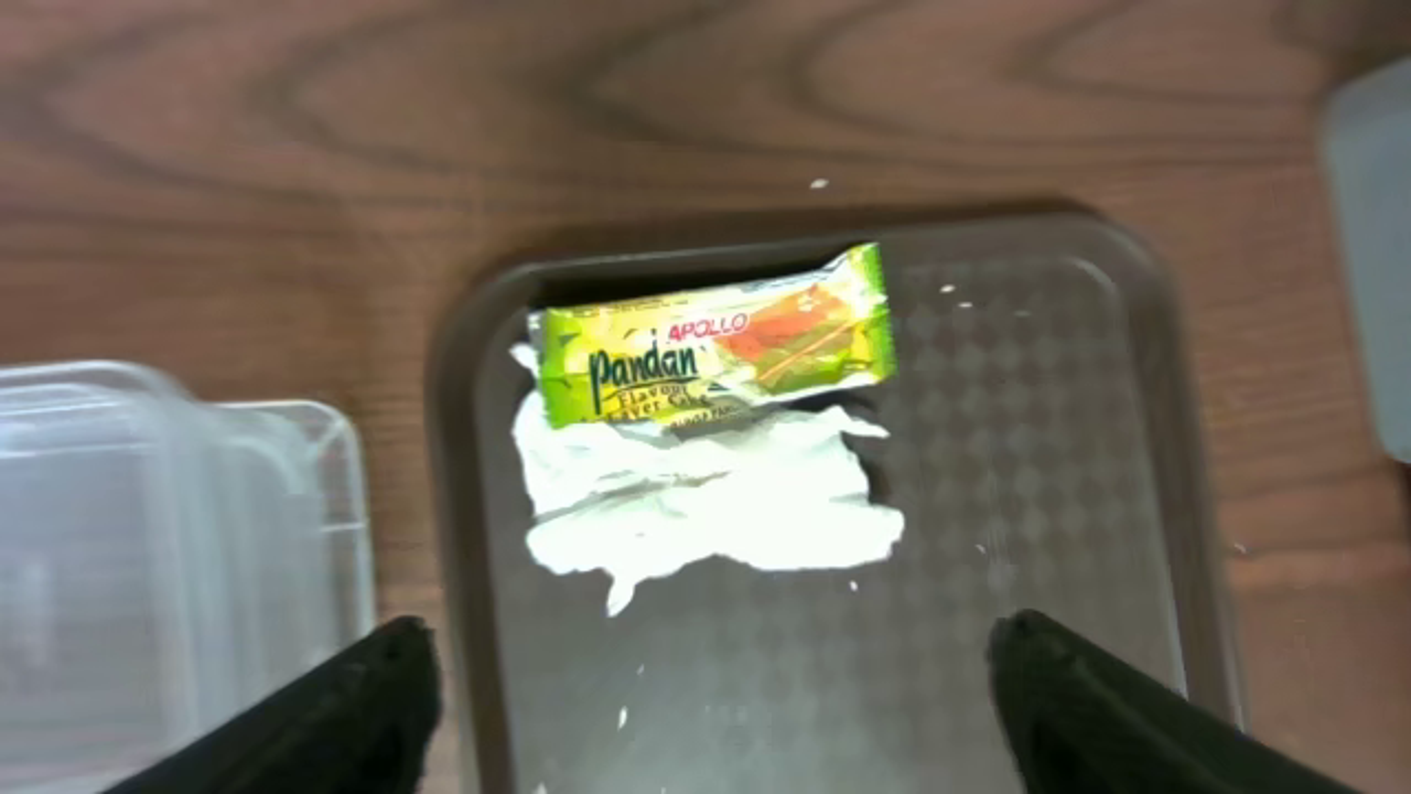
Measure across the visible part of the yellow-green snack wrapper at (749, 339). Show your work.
True size ≈ 13.6 cm
Edges: (542, 382), (887, 312)
Apparent size = sqrt((887 - 542)^2 + (382 - 312)^2) = 352 px
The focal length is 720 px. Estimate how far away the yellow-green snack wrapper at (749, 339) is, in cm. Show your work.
Depth = focal length * true size / apparent size = 720 * 13.6 / 352 = 27.8 cm
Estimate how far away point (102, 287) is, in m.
0.258
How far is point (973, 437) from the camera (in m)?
0.295
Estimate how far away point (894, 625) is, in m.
0.285
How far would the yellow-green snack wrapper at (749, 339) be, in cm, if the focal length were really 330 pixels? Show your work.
Depth = focal length * true size / apparent size = 330 * 13.6 / 352 = 12.8 cm
